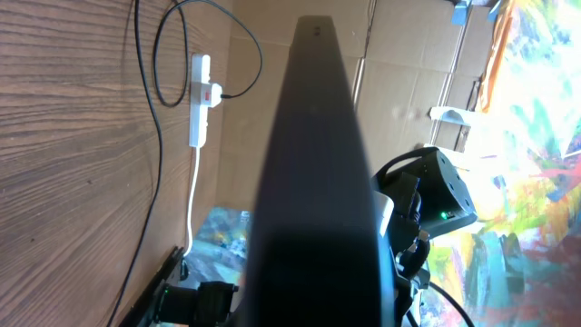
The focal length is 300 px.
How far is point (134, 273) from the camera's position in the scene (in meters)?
0.49

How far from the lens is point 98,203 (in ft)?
1.17

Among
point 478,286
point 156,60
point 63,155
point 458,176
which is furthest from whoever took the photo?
point 478,286

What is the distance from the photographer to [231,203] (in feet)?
3.66

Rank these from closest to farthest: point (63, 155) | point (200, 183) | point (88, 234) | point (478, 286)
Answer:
1. point (63, 155)
2. point (88, 234)
3. point (200, 183)
4. point (478, 286)

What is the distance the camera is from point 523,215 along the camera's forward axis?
113.7 centimetres

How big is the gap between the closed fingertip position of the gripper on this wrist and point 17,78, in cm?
26.9

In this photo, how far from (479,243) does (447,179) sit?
117.4cm

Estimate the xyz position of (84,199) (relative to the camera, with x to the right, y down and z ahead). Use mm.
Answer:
(-233, 40, 330)

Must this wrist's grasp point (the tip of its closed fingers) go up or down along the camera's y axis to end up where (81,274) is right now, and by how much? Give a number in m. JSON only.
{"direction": "down", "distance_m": 0.096}

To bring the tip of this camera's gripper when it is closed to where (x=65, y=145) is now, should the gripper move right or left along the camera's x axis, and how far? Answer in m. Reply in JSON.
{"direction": "left", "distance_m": 0.222}

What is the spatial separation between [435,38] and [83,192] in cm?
103.8

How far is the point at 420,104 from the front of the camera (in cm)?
100.8

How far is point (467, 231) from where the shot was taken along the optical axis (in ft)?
3.79

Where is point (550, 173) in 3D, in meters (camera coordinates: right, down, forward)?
(0.963, 0.032, 1.085)

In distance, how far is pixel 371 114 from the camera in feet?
3.34

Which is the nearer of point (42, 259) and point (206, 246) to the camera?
point (42, 259)

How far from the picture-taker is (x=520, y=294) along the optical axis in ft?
4.08

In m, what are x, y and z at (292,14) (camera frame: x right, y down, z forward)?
(0.004, -0.475, 0.936)

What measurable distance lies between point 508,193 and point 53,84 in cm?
134.9

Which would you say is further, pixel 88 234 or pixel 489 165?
pixel 489 165

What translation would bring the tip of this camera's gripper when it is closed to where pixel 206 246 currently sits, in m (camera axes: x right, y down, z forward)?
(-0.299, 0.257, 0.945)

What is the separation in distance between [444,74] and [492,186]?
46.8 cm

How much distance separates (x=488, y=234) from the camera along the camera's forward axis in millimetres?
1161

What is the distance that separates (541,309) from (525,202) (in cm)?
53.5

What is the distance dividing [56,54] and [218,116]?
68.9cm

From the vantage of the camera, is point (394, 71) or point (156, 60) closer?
point (156, 60)
